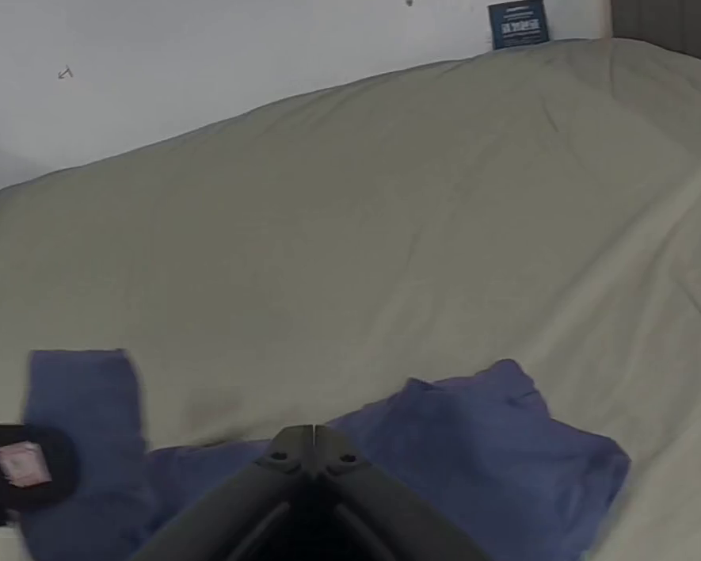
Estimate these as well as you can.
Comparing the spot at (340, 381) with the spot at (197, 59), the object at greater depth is the spot at (197, 59).
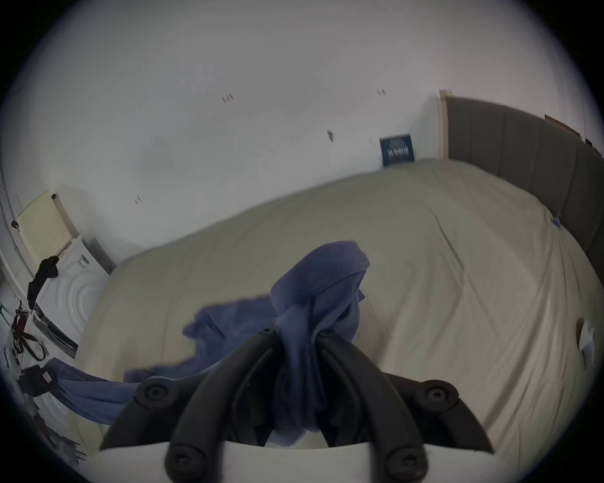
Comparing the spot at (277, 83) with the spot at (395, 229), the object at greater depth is the spot at (277, 83).
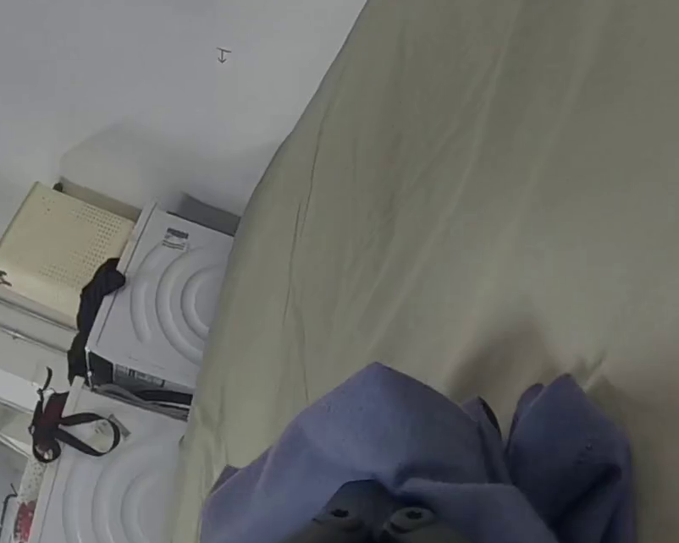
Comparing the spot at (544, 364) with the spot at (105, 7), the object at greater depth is the spot at (105, 7).
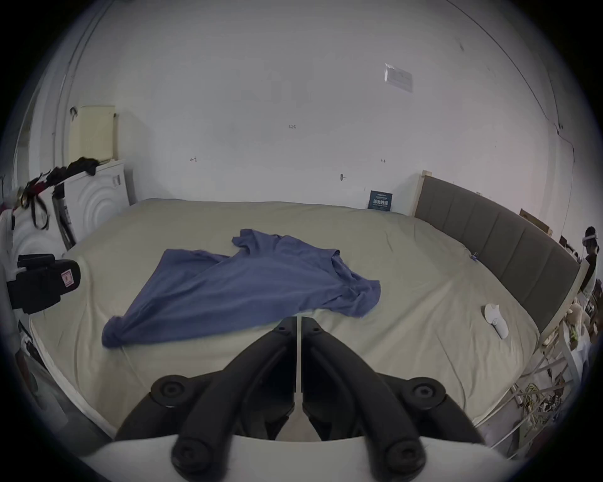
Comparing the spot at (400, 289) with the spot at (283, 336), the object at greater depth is the spot at (400, 289).
